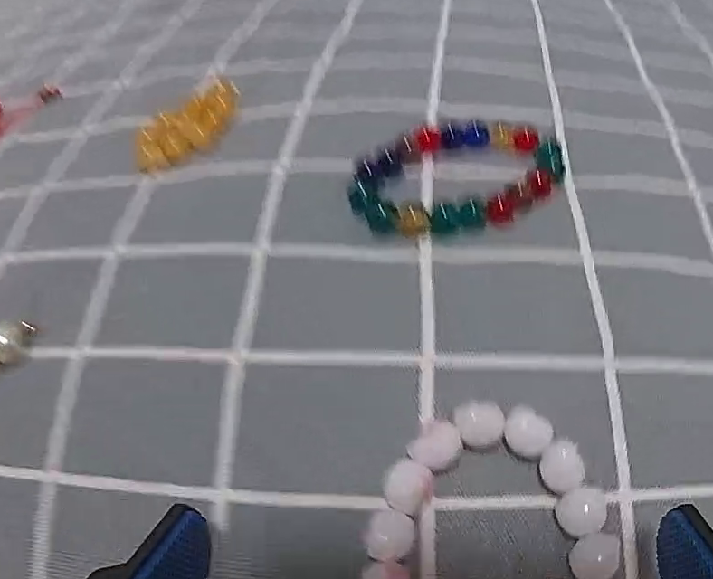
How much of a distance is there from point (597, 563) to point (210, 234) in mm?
144

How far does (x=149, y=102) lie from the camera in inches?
8.87

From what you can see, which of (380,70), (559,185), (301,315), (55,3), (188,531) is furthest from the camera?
(55,3)

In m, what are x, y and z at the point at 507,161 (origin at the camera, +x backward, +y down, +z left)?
(-0.188, -0.046, -0.052)

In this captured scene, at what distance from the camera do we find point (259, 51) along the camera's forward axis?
9.71 inches

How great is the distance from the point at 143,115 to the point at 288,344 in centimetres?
13.7

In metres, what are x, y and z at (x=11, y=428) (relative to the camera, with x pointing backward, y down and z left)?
(-0.135, 0.036, 0.101)

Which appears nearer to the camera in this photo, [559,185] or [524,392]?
[524,392]

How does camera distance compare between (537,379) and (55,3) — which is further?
(55,3)

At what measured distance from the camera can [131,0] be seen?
31.6 cm

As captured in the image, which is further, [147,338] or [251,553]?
[147,338]

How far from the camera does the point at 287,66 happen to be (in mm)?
235

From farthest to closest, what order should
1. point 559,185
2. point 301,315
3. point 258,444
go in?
point 559,185 > point 301,315 > point 258,444

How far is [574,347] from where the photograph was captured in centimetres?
14.3

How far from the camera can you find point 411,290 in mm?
156

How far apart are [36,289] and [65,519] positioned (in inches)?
3.07

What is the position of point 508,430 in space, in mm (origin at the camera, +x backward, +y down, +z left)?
(-129, 34, -37)

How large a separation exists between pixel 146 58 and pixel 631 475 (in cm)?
27.7

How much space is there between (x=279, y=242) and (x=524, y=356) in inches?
3.15

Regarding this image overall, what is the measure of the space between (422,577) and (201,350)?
8.2 centimetres

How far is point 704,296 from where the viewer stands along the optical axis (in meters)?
0.150

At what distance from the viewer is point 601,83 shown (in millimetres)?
223

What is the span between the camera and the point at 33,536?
0.386ft
